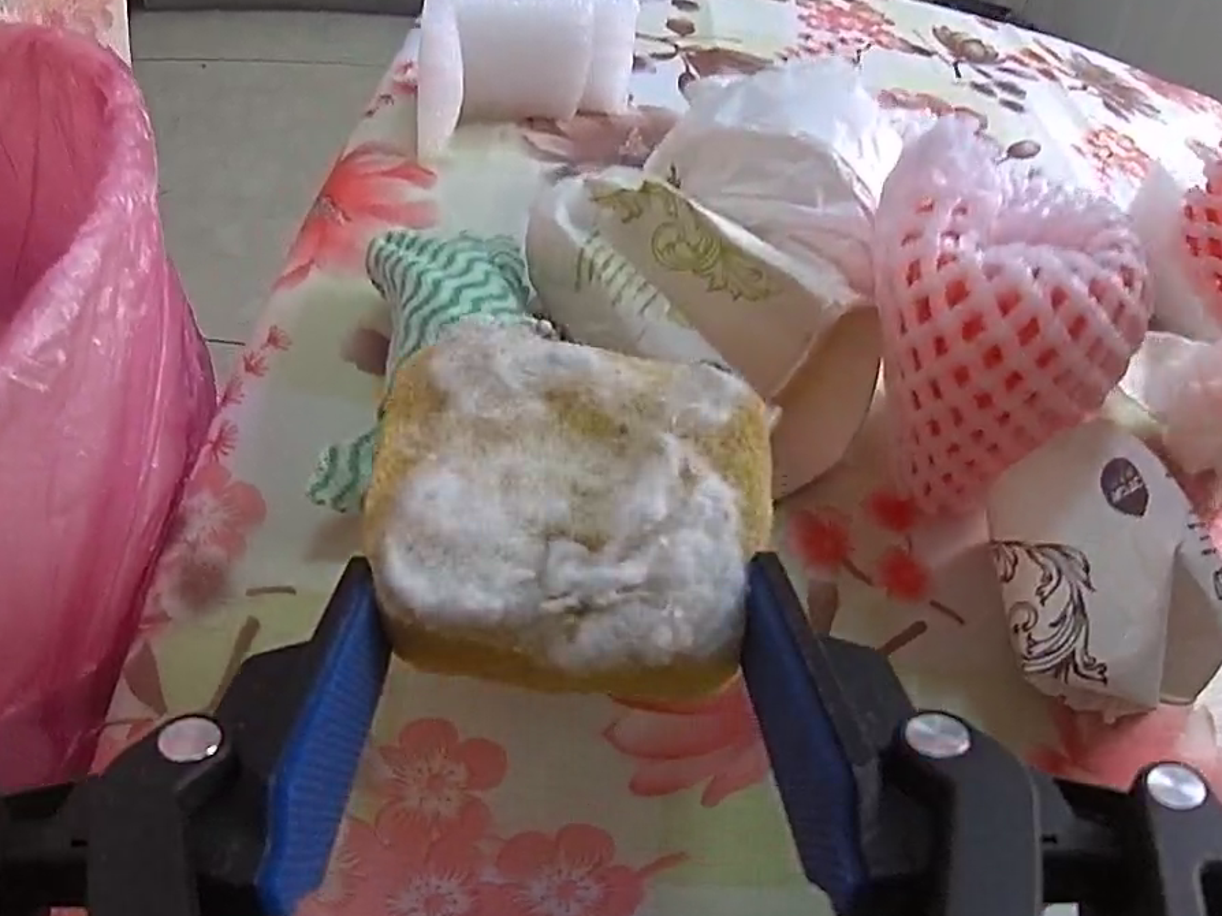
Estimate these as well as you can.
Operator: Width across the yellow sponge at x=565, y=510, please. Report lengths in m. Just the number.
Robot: 0.059
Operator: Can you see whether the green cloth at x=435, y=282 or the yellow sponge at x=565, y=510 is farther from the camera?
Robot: green cloth
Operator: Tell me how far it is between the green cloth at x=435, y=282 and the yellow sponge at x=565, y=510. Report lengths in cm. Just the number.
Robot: 10.3
